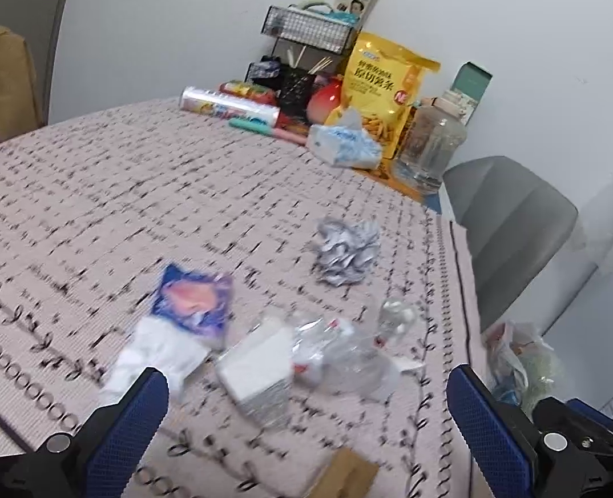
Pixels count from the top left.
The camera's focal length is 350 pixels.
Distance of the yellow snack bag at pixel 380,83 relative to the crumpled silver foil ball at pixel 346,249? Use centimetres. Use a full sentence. distance from the crumpled silver foil ball at pixel 346,249 to the yellow snack bag at pixel 380,83 is roughly 59.0 cm
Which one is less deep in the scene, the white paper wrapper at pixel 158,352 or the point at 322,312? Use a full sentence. Of the two, the white paper wrapper at pixel 158,352 and the point at 322,312, the one nearest the camera is the white paper wrapper at pixel 158,352.
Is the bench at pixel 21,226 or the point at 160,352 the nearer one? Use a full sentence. Checking the bench at pixel 21,226 against the point at 160,352, the one with less depth is the point at 160,352.
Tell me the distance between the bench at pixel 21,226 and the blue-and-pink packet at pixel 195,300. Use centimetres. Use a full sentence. The 3D distance between the bench at pixel 21,226 and the blue-and-pink packet at pixel 195,300 comes to 20.2 cm.
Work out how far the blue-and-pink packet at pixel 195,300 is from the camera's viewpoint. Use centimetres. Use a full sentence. Measured from the camera, the blue-and-pink packet at pixel 195,300 is 23.8 cm away.
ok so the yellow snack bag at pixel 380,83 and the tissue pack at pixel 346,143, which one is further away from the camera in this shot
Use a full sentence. Of the yellow snack bag at pixel 380,83 and the tissue pack at pixel 346,143, the one farther from the camera is the yellow snack bag.
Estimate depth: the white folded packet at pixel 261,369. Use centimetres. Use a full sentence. The z-distance from the camera to the white folded packet at pixel 261,369 is 18.7 cm.
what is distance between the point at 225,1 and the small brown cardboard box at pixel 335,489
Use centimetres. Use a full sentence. A straight line from the point at 225,1 to the small brown cardboard box at pixel 335,489 would be 137.0 cm long.
